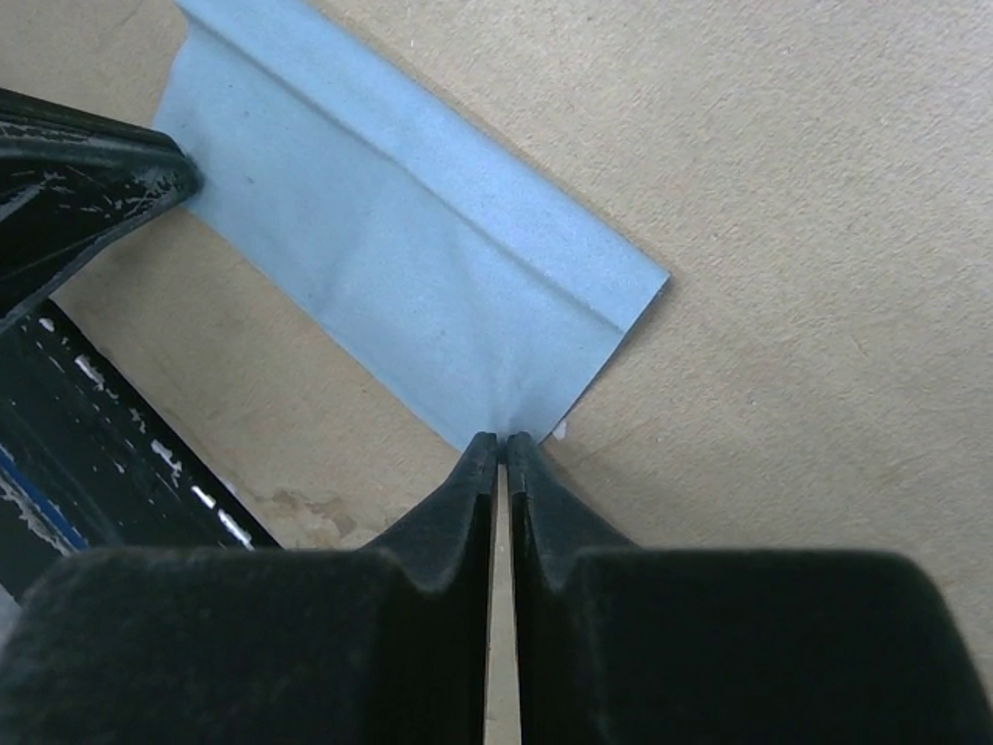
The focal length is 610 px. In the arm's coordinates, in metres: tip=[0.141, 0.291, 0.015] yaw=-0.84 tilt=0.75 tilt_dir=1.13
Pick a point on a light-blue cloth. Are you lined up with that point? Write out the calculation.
Light-blue cloth: pixel (481, 294)
Spot straight below the gripper: (510, 438)
Error right in the picture ~ -0.006 m
Error up in the picture ~ 0.036 m
Picture right, in the arm's axes = (cos(yaw), sin(yaw)) = (cos(-0.84), sin(-0.84)) = (0.667, -0.745)
Picture up, in the arm's axes = (-sin(yaw), cos(yaw)) = (0.745, 0.667)
Move = error right * picture right + error up * picture up = -0.006 * (0.667, -0.745) + 0.036 * (0.745, 0.667) = (0.023, 0.028) m
Goal = tip + move = (0.141, 0.291) + (0.023, 0.028) = (0.164, 0.319) m
Length of the move = sqrt(0.023**2 + 0.028**2) = 0.036 m
Lined up (within 0.02 m)? 0.036 >= 0.02, so no
